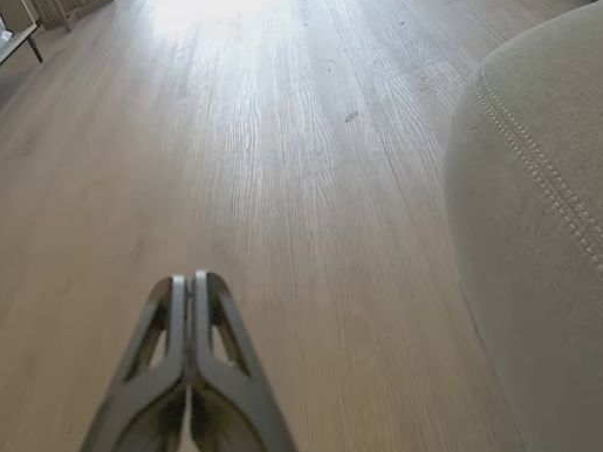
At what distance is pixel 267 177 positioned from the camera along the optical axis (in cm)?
106.9

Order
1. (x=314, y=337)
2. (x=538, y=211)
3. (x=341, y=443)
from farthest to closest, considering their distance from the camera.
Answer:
(x=314, y=337)
(x=341, y=443)
(x=538, y=211)

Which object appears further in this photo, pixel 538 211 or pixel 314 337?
pixel 314 337

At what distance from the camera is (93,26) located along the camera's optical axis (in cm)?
249.4

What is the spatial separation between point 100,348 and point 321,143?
54.9 centimetres

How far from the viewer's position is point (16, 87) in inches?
84.20

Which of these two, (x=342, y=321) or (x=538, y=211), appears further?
(x=342, y=321)

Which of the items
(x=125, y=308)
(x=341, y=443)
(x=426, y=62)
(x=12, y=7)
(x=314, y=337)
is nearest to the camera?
(x=341, y=443)

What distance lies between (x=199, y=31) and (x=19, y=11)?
34.73 inches

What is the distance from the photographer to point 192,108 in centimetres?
142.3

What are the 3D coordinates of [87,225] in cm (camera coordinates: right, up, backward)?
(-43.4, -0.1, -112.8)

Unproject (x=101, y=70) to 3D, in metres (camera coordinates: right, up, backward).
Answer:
(-0.695, 0.544, -1.922)

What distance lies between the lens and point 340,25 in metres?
1.547

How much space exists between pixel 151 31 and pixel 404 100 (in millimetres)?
1358

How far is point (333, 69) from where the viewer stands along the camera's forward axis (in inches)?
53.07

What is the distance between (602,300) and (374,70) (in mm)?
1038

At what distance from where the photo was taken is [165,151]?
1284 mm

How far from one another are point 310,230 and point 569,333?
23.64 inches

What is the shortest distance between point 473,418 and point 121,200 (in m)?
0.802

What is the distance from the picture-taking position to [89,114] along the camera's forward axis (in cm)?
163.5

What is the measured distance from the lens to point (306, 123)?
1186 millimetres

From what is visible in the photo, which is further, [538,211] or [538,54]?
[538,54]

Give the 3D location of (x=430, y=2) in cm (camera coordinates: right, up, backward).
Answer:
(30.7, 54.3, -146.7)
